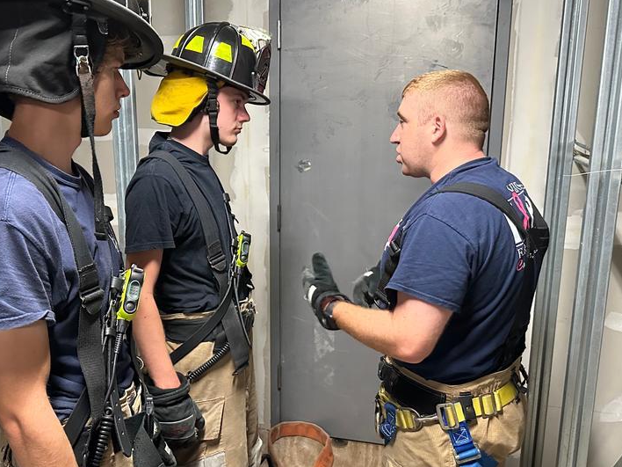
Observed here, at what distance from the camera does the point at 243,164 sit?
2.55m

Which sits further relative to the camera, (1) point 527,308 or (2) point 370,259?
(2) point 370,259

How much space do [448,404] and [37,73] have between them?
1159 mm

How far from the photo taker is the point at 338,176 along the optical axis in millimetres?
2487

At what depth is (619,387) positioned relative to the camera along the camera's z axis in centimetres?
245

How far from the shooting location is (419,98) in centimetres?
154

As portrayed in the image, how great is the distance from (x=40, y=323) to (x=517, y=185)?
117 centimetres

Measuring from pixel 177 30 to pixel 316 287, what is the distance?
55.2 inches

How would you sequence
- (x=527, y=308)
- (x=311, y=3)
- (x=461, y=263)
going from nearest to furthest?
(x=461, y=263)
(x=527, y=308)
(x=311, y=3)

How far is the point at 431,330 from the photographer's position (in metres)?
1.31

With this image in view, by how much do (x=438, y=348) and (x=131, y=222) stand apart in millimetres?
847

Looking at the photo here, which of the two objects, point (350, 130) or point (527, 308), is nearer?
point (527, 308)

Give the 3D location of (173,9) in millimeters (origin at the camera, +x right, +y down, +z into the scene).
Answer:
(-581, -944, 2439)

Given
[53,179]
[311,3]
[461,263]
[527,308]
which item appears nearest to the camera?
[53,179]

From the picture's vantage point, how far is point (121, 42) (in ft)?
3.39

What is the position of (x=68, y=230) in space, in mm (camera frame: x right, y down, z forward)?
(-392, -4, 910)

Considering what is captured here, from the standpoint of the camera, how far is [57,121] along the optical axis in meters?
0.94

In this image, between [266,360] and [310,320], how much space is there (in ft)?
1.00

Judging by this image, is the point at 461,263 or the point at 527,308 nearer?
the point at 461,263

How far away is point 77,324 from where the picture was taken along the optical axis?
37.4 inches

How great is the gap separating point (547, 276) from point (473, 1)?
1.06m

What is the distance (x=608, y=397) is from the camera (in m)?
2.47

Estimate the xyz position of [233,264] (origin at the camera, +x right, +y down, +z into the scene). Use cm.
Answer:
(-24, 9, 177)
